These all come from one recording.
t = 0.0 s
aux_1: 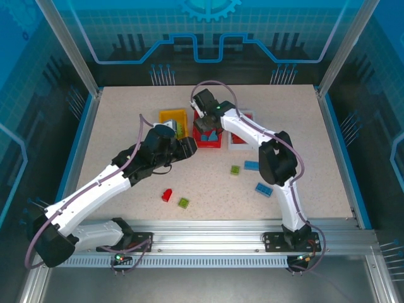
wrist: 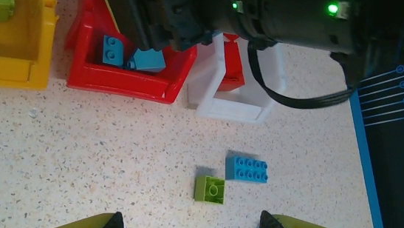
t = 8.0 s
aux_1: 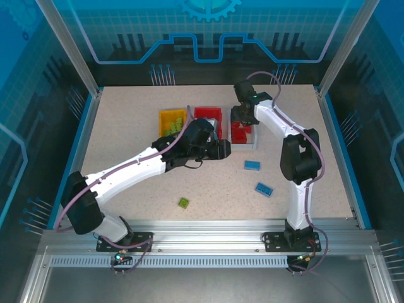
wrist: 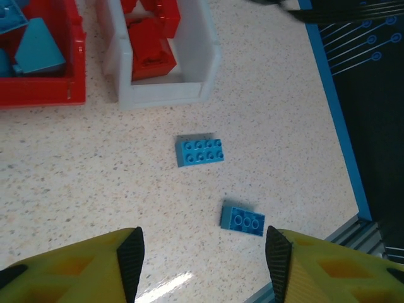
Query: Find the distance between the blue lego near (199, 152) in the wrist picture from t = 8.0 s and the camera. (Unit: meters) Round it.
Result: The blue lego near (199, 152) in the wrist picture from t = 8.0 s has a depth from the camera of 0.33 metres.
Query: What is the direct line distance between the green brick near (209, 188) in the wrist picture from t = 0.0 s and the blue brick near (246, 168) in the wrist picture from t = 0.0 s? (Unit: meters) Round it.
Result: The green brick near (209, 188) in the wrist picture from t = 0.0 s and the blue brick near (246, 168) in the wrist picture from t = 0.0 s sit about 0.08 metres from each other.
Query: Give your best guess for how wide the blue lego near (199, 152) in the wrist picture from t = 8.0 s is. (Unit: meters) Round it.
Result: The estimated width of the blue lego near (199, 152) in the wrist picture from t = 8.0 s is 0.03 metres.
